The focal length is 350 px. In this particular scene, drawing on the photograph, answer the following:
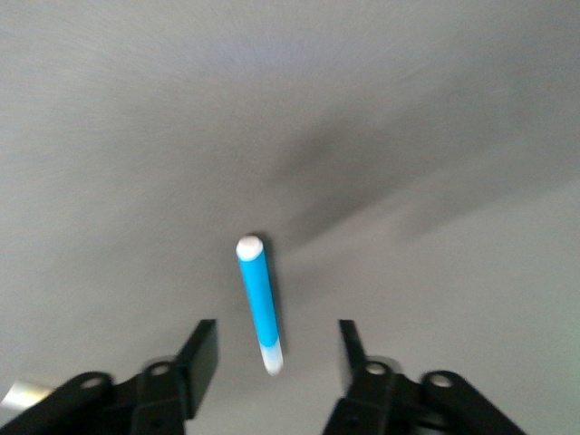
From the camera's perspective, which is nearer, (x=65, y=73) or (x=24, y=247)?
(x=65, y=73)

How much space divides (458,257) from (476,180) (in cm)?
5.8

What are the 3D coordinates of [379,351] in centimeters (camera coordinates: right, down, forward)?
(7.1, 10.9, 28.7)

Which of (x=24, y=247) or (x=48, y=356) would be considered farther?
(x=48, y=356)

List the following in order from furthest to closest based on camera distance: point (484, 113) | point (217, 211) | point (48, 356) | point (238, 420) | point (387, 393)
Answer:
point (238, 420) > point (48, 356) > point (217, 211) > point (484, 113) > point (387, 393)

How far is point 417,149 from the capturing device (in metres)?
0.177

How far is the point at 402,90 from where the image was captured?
15.9 cm

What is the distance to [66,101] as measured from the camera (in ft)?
0.519

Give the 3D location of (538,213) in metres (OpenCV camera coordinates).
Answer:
(0.144, -0.003, 0.203)

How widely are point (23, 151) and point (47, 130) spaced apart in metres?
0.020

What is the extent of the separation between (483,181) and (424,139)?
0.046 m

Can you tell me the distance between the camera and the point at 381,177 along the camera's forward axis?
186mm

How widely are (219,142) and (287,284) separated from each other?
0.107 meters

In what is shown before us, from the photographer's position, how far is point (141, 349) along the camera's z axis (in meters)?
0.277

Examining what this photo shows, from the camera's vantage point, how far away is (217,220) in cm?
20.1

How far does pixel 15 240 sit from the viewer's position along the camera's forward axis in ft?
0.677

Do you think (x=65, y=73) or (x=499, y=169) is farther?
(x=499, y=169)

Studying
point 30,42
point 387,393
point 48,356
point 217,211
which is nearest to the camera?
point 387,393

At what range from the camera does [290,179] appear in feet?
0.610

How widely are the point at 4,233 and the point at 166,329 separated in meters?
0.120

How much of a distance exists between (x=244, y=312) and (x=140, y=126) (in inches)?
5.71

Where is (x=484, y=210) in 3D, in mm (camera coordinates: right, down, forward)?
(111, -5, 201)

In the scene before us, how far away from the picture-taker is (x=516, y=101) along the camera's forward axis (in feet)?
0.533
